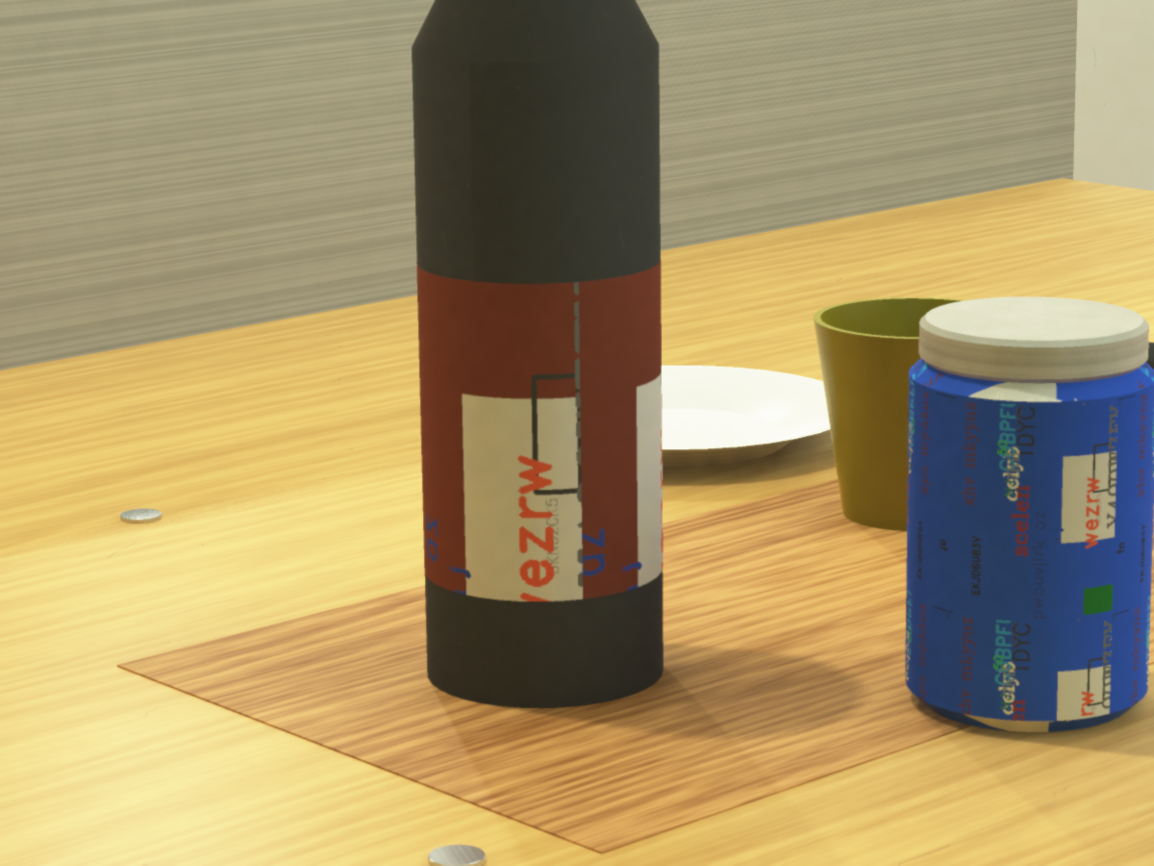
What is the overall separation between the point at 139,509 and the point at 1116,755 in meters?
0.505

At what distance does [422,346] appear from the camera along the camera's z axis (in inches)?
45.23

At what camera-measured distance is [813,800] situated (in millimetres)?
1056

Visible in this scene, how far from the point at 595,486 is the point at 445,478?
2.16 inches

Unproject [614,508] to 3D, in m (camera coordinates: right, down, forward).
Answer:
(0.013, 0.027, 1.140)

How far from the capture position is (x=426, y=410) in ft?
3.779

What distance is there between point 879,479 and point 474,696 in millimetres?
280

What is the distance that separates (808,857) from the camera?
1006mm

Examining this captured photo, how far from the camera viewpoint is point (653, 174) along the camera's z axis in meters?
1.133

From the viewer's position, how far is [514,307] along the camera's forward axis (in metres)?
1.115

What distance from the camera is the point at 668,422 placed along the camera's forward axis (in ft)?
5.109

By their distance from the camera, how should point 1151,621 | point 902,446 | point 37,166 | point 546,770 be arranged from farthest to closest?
1. point 37,166
2. point 902,446
3. point 1151,621
4. point 546,770

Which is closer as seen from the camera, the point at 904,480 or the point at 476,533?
the point at 476,533

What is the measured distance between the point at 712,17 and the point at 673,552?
746 mm

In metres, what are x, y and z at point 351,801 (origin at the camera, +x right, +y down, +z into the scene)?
(-0.075, 0.122, 1.061)

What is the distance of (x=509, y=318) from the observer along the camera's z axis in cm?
111.6

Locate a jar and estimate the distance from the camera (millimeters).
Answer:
(1030, 513), 1092 millimeters

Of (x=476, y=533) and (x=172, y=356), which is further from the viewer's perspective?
(x=172, y=356)
